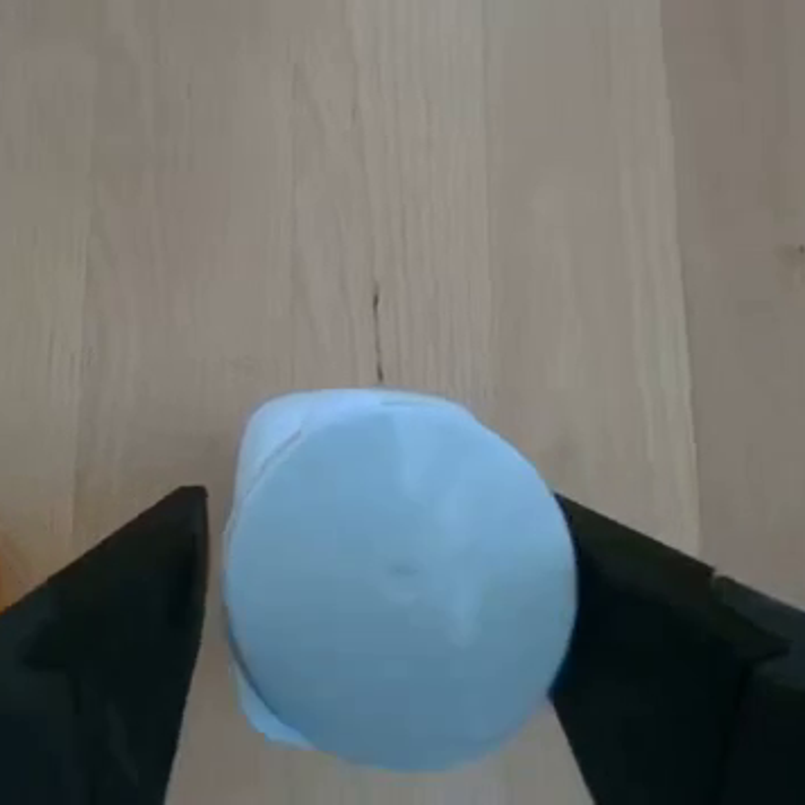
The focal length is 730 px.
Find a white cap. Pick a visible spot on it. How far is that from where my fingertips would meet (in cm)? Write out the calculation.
Where the fingertips would meet: at (372, 518), depth ≈ 10.9 cm
White cap: at (399, 552), depth ≈ 7.7 cm
Forward = object depth - fingertip depth = 7.7 - 10.9 = -3.2 cm
Right of the fingertips ≈ 0.0 cm
Down from the fingertips ≈ -0.2 cm
Distance = √(forward² + right² + down²) = √((-3.2)² + 0.0² + (-0.2)²) = 3.2 cm
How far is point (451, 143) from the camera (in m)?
0.177
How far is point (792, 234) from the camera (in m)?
0.178
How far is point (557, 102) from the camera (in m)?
0.180
